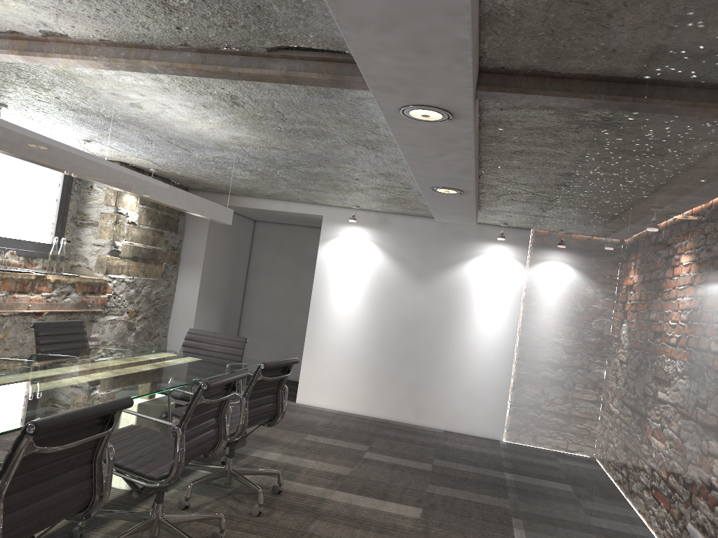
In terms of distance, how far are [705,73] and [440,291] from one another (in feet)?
16.7

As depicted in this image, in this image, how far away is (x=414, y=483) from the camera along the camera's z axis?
173 inches

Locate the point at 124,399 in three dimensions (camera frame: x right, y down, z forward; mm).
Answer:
(-775, 432, 2055)

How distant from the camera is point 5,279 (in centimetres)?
444

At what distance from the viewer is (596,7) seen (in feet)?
5.51

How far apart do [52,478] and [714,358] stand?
71.6 inches

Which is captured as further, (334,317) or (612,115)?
(334,317)

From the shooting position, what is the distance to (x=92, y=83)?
10.4 ft

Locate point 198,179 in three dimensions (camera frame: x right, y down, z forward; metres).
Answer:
(-1.59, -0.89, 6.16)

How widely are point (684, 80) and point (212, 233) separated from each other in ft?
19.9

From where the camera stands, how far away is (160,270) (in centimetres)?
660

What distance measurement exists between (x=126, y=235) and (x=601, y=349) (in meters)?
4.90

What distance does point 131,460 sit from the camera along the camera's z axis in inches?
104

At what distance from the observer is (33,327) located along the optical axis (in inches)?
146

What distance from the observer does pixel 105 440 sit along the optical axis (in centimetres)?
209

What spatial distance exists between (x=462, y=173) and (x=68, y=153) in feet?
6.42

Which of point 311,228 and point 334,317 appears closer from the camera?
point 334,317

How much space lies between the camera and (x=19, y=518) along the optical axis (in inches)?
69.0

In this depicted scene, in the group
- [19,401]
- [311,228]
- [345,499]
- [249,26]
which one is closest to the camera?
[249,26]

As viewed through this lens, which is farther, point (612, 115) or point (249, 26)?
point (612, 115)

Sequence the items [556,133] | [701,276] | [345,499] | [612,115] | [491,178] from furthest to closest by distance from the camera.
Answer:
[491,178] > [345,499] > [556,133] > [612,115] > [701,276]

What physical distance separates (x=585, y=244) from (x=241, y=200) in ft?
15.8

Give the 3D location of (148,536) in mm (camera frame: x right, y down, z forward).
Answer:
(-997, 1270, 2952)
